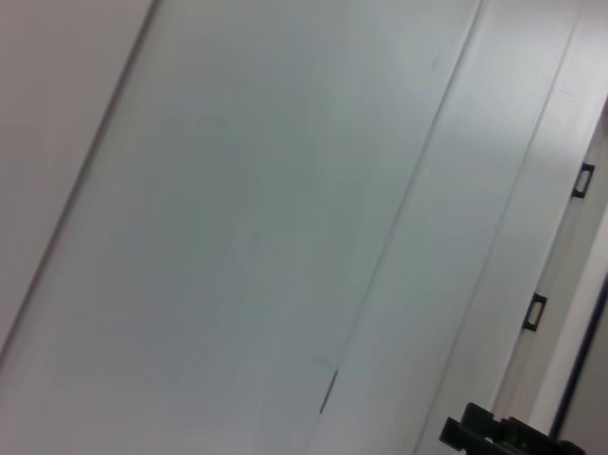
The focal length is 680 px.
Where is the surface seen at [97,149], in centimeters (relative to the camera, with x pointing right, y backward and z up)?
(-10.2, -33.4, 3.8)

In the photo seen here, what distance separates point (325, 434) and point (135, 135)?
0.392 m

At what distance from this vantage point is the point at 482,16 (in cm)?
64.3

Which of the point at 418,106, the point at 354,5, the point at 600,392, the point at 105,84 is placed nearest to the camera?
the point at 105,84

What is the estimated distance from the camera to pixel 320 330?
577 millimetres

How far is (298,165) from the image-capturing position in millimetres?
475

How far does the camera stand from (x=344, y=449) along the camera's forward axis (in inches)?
27.08

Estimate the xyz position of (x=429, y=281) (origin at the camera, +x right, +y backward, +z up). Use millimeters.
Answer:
(135, -744, -58)

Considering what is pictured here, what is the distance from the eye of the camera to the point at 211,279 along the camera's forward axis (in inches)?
17.48

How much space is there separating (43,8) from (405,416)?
2.094ft

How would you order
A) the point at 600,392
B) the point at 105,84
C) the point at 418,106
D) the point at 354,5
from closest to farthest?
the point at 105,84
the point at 354,5
the point at 418,106
the point at 600,392

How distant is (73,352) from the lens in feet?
1.224

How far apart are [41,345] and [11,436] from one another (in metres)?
0.049

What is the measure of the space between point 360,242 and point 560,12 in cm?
42.8

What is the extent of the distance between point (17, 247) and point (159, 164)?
8.6cm

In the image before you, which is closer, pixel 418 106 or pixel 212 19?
pixel 212 19

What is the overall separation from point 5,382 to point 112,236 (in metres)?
0.090

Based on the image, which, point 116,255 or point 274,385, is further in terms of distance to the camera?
point 274,385

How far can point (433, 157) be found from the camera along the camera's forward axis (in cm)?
65.0

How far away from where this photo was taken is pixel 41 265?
337mm

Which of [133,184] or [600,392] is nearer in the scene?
[133,184]

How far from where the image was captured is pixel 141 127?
35.2cm

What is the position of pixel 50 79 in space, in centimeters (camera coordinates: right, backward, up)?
(-11.3, -30.2, 6.6)
